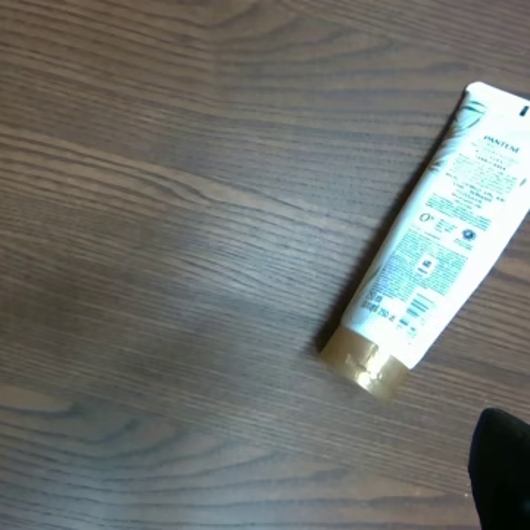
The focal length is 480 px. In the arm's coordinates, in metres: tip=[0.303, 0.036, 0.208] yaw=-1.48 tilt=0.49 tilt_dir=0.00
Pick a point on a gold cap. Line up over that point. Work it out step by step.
Gold cap: at (367, 365)
Spot straight below the gripper: (192, 329)
Gap right in the picture ≈ 0.098 m
Gap up in the picture ≈ -0.016 m
Picture right, in the arm's axes = (cos(yaw), sin(yaw)) = (cos(-1.48), sin(-1.48)) = (0.091, -0.996)
Picture up, in the arm's axes = (-sin(yaw), cos(yaw)) = (0.996, 0.091)
Move = gap right × picture right + gap up × picture up = 0.098 × (0.091, -0.996) + (-0.016) × (0.996, 0.091) = (-0.007, -0.099) m
New position = tip + move = (0.303, 0.036) + (-0.007, -0.099) = (0.296, -0.063) m
Distance to move = √((-0.007)² + (-0.099)²) = 0.099 m
Lined up to begin with (within 0.02 m)? 0.099 ≥ 0.02, so no
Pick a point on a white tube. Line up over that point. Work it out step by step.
White tube: at (511, 142)
Spot straight below the gripper: (192, 329)
Gap right in the picture ≈ 0.192 m
Gap up in the picture ≈ 0.118 m
Picture right, in the arm's axes = (cos(yaw), sin(yaw)) = (cos(-1.48), sin(-1.48)) = (0.091, -0.996)
Picture up, in the arm's axes = (-sin(yaw), cos(yaw)) = (0.996, 0.091)
Move = gap right × picture right + gap up × picture up = 0.192 × (0.091, -0.996) + 0.118 × (0.996, 0.091) = (0.135, -0.180) m
New position = tip + move = (0.303, 0.036) + (0.135, -0.180) = (0.438, -0.144) m
Distance to move = √(0.135² + (-0.180)²) = 0.225 m
Lined up to begin with (within 0.02 m)? 0.225 ≥ 0.02, so no
